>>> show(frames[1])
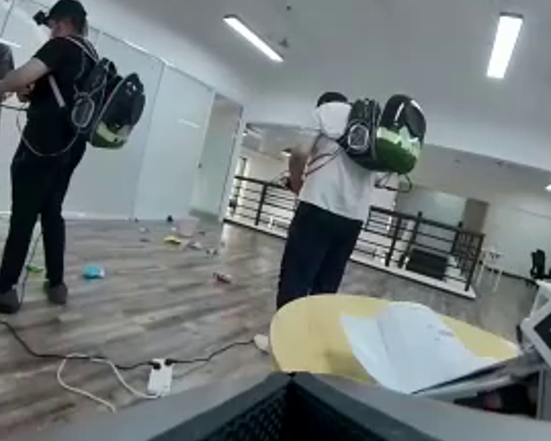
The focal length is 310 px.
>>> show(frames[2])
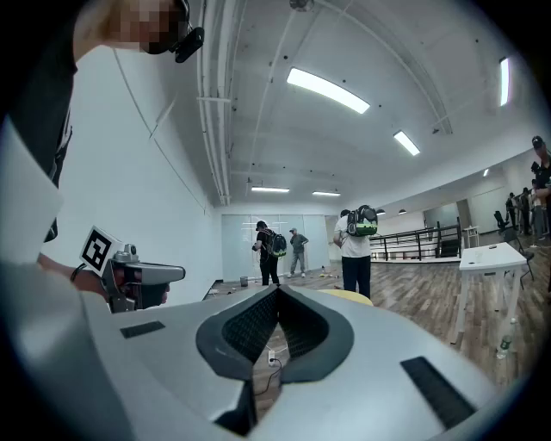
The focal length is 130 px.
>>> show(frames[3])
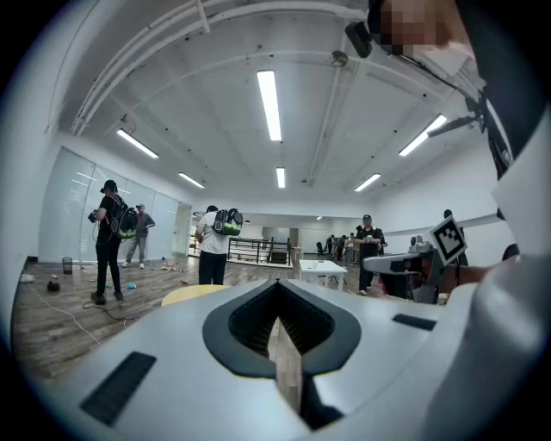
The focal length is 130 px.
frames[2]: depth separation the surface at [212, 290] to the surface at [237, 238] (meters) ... 1.29
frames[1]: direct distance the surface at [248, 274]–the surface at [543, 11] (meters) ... 4.35
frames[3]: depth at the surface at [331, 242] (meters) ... 5.91
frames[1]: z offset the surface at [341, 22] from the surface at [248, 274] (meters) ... 1.05
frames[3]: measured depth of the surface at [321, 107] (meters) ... 1.97
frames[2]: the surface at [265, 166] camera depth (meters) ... 4.12
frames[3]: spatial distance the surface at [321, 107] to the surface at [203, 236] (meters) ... 3.06
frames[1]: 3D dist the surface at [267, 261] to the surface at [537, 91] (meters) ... 4.66
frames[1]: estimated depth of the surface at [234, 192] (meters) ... 6.17
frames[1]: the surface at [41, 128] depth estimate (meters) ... 1.28
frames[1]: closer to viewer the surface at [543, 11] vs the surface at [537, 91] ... surface at [543, 11]
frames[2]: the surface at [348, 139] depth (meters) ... 2.93
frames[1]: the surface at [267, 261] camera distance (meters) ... 3.79
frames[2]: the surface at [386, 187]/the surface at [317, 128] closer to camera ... surface at [317, 128]
